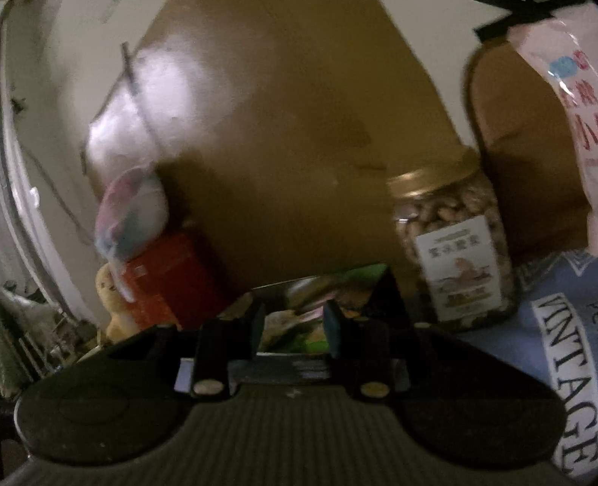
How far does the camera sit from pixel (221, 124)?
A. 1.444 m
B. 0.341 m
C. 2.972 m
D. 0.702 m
B.
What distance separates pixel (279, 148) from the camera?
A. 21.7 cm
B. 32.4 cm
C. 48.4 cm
B.
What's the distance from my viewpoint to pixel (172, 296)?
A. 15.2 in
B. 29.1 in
A.
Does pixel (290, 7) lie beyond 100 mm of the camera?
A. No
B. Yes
B.
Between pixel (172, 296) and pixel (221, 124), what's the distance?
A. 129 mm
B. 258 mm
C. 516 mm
B.
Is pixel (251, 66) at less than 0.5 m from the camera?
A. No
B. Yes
B.
